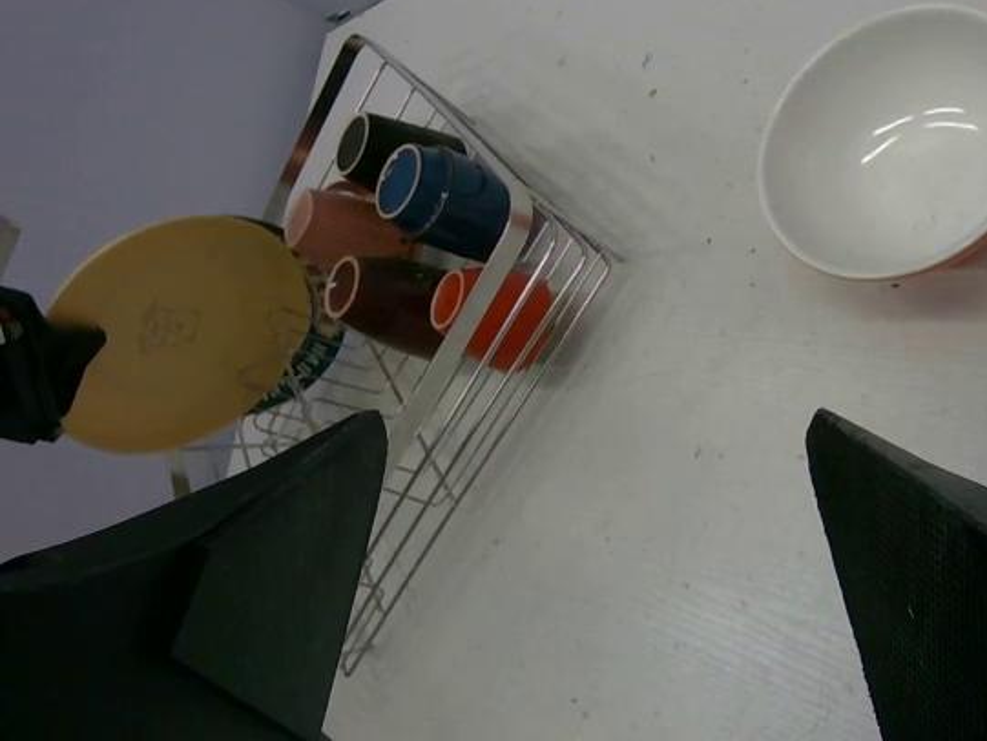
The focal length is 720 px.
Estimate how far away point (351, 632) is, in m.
0.565
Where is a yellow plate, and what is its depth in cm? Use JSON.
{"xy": [201, 303], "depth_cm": 54.0}
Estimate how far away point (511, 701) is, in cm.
43.3
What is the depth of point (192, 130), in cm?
81.6
